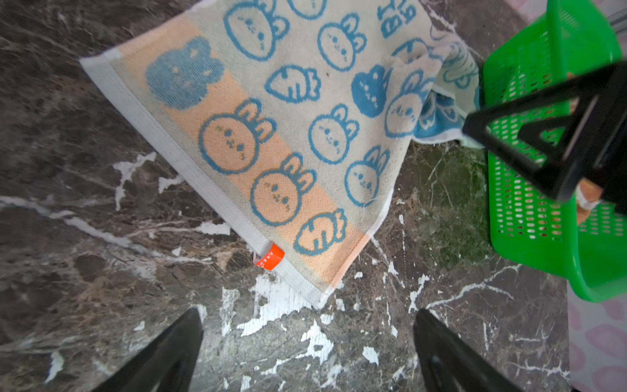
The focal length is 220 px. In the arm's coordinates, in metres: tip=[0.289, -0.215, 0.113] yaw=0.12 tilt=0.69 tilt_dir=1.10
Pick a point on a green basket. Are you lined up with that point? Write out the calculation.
Green basket: pixel (556, 41)
Where the gripper would land if lowered vertically: (250, 269)
Offset right in the image ≈ 0.327 m
Offset up in the image ≈ 0.233 m
Image right, in the arm's axes = (cos(yaw), sin(yaw)) = (cos(0.12), sin(0.12)) = (0.993, 0.120)
Image up, in the arm's axes = (-sin(yaw), cos(yaw)) = (-0.120, 0.993)
Move = offset right * image right + offset up * image up = 0.327 * (0.993, 0.120) + 0.233 * (-0.120, 0.993) = (0.297, 0.271) m
Target = tip + move = (0.289, -0.215) + (0.297, 0.271) = (0.586, 0.056) m
Distance to move = sqrt(0.297^2 + 0.271^2) = 0.402 m
Lined up (within 0.02 m)? 0.402 >= 0.02, so no
